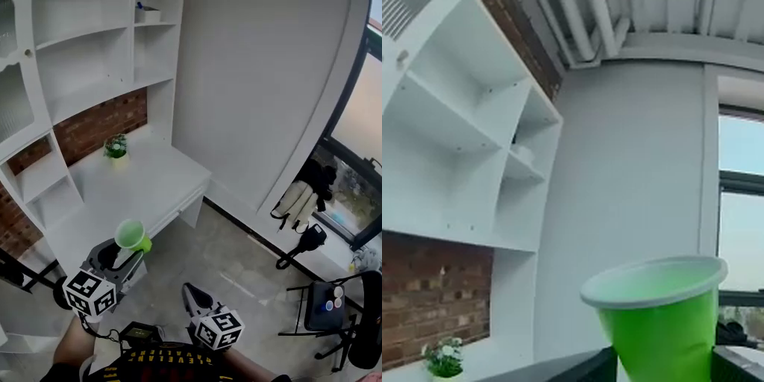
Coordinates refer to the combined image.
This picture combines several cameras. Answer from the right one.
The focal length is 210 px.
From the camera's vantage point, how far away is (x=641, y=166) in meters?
1.265

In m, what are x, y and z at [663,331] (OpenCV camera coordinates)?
(0.031, 0.054, 0.065)

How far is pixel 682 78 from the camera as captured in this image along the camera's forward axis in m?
1.395

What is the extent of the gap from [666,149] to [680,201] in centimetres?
34.1

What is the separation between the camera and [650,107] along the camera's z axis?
4.568 feet

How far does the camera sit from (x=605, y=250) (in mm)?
1181

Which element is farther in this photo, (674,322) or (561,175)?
(561,175)

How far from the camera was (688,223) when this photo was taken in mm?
1038

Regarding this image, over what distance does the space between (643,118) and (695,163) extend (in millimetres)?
462

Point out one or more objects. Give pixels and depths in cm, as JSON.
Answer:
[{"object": "bright green plastic cup", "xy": [665, 331], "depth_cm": 6.5}]

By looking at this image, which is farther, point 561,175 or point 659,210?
point 561,175

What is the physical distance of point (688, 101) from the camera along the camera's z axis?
1.308 meters

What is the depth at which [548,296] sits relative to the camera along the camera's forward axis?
124.1cm

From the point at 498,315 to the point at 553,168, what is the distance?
3.046 feet

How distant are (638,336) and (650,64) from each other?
73.56 inches

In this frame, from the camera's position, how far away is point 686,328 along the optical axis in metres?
0.063

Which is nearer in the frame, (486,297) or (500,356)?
(500,356)

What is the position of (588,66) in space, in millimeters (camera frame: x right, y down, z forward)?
(53, -874, 1524)
